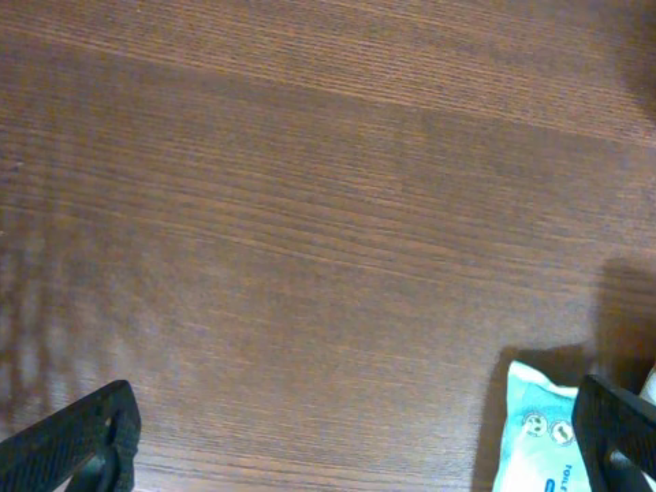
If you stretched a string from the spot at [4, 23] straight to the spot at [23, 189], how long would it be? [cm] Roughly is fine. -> I'd say 10 cm.
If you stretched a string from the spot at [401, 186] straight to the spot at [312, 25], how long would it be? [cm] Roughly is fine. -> I'd say 11 cm.
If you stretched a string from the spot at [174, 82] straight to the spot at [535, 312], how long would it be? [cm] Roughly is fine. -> I'd say 27 cm.
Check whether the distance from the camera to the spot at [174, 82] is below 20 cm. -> no
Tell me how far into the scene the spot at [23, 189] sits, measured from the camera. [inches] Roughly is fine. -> About 12 in from the camera.
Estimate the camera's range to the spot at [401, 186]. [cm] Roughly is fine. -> Looks like 28 cm.
